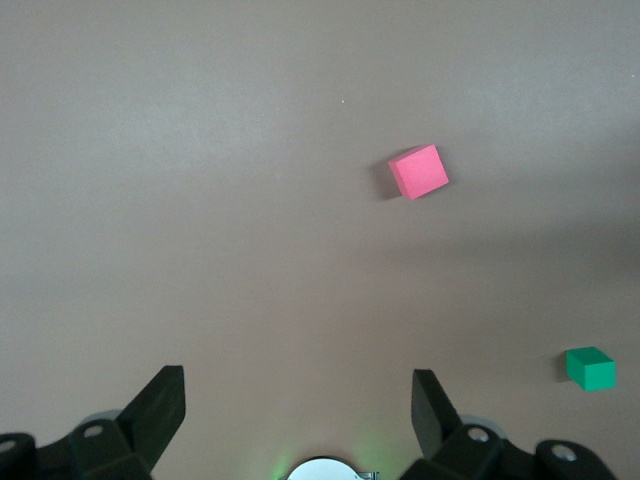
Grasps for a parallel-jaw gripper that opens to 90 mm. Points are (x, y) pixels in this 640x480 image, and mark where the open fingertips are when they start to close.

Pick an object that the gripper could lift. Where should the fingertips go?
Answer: [[390, 186], [443, 156]]

